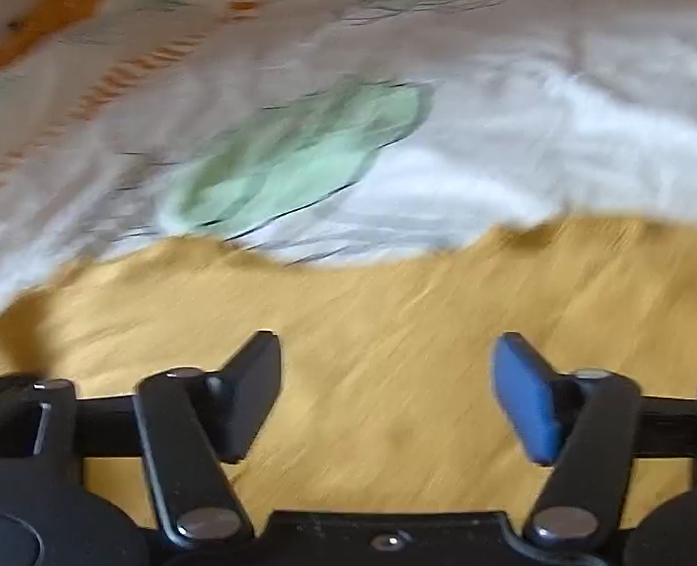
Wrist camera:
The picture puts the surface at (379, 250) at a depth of 307 mm.
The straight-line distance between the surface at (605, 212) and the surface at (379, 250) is 115 mm.
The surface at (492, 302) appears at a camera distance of 234 mm.
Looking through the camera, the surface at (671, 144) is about 299 mm away.
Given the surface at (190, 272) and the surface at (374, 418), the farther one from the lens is the surface at (190, 272).
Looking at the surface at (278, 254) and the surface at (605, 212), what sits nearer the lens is the surface at (605, 212).
